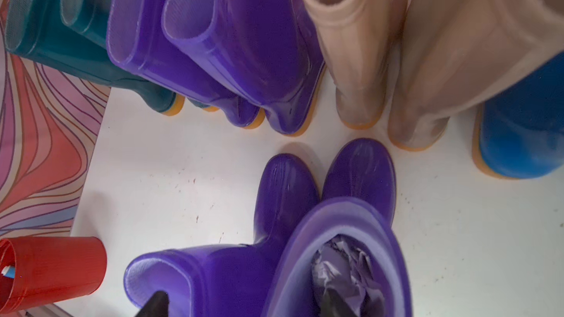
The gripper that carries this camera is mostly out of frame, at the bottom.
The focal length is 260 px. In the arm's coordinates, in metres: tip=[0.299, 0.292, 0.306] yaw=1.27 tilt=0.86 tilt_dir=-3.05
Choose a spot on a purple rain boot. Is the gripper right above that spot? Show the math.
Purple rain boot: pixel (234, 21)
Going straight down, the gripper lands at: (336, 263)
Gap right in the image ≈ -0.026 m
Gap up in the image ≈ 0.159 m
Image right, in the arm's axes = (cos(yaw), sin(yaw)) = (cos(1.27), sin(1.27)) = (0.296, 0.955)
Image up, in the arm's axes = (-sin(yaw), cos(yaw)) = (-0.955, 0.296)
Move = gap right * image right + gap up * image up = -0.026 * (0.296, 0.955) + 0.159 * (-0.955, 0.296) = (-0.160, 0.022) m
Goal = tip + move = (0.299, 0.292) + (-0.160, 0.022) = (0.139, 0.314) m
Length of the move = sqrt((-0.160)^2 + 0.022^2) = 0.162 m
Lined up (within 0.02 m)? 0.162 >= 0.02, so no
